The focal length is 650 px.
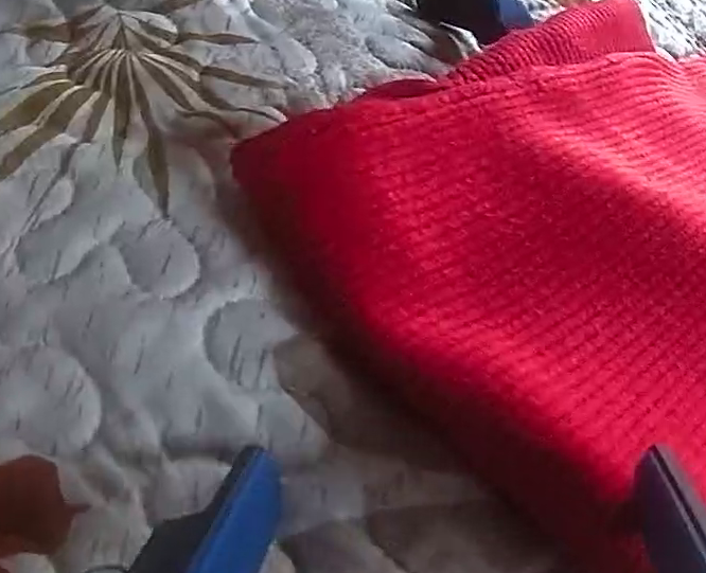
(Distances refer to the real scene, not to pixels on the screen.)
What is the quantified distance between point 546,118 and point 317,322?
0.098m

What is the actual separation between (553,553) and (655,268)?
8.2 centimetres

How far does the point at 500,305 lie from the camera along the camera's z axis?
5.91 inches

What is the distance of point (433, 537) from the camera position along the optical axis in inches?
5.00

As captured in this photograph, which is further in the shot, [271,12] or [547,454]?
[271,12]

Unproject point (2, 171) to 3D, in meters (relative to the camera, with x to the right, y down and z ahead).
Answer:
(-0.091, -0.029, 0.147)

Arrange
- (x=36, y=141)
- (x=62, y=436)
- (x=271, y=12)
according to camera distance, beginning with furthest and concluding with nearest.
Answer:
(x=271, y=12)
(x=36, y=141)
(x=62, y=436)

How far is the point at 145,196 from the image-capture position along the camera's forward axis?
0.505 feet

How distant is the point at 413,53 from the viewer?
21.9 cm

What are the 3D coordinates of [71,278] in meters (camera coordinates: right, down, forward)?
(-0.064, -0.002, 0.138)

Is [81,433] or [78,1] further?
[78,1]

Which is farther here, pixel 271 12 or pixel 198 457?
pixel 271 12

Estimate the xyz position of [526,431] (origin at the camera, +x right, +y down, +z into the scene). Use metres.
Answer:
(0.035, 0.030, 0.128)

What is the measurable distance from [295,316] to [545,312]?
59mm

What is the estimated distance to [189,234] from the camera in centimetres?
15.3

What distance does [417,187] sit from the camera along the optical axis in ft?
0.528

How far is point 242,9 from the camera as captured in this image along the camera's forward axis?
19.7 cm

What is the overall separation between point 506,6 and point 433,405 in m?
0.172

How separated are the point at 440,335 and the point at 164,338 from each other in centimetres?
6.1

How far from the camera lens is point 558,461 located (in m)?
0.124

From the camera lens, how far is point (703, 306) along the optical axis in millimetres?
158

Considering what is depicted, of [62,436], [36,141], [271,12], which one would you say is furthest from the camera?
[271,12]

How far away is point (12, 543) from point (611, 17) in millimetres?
281
